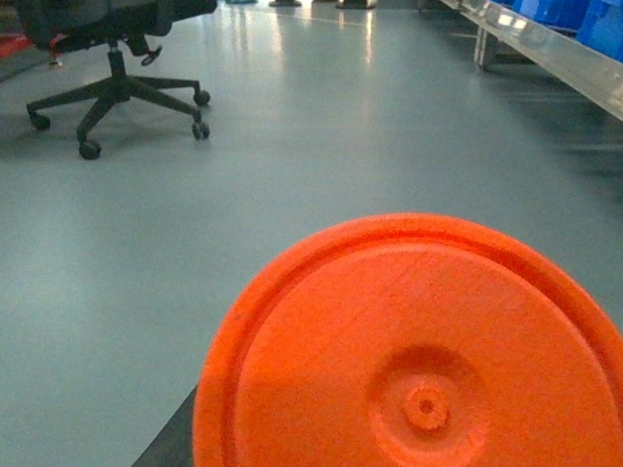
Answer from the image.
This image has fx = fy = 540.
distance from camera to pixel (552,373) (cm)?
6.2 cm
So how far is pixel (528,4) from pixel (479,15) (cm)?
47.8 cm
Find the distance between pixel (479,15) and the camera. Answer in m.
2.145 m
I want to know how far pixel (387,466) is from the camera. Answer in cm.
6.3 cm
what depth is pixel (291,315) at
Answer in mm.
65 mm
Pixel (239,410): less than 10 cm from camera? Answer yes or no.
Yes
